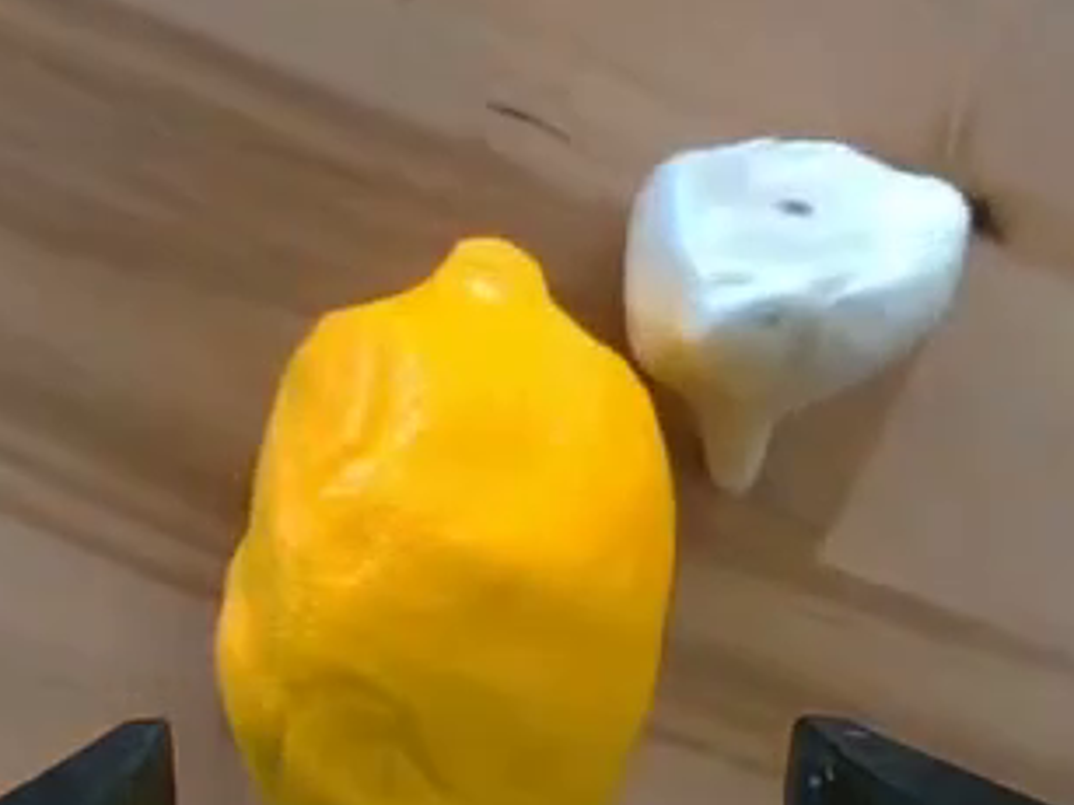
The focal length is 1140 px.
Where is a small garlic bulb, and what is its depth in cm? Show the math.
Location: (788, 271)
Opposite edges: (683, 151), (872, 377)
Size in pixels = sqrt((872 - 683)^2 + (377 - 151)^2) = 295 px
Actual size: about 3.2 cm
Depth = focal length * actual size / size in pixels = 1140 * 3.2 / 295 = 12.4 cm
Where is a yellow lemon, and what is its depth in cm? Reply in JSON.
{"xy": [449, 614], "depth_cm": 10.2}
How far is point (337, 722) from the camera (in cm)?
10.7
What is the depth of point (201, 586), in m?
0.146
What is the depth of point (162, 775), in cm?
9.9
